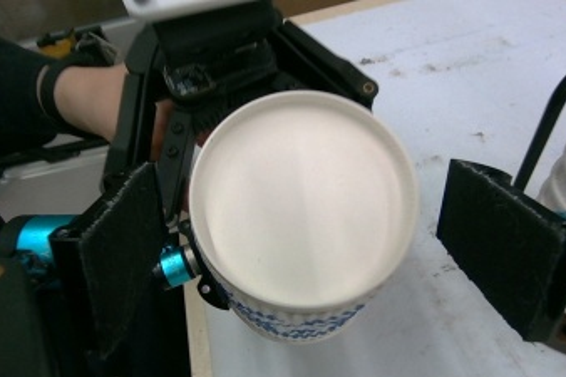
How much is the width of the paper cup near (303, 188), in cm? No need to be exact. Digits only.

6

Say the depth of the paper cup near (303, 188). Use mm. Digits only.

92

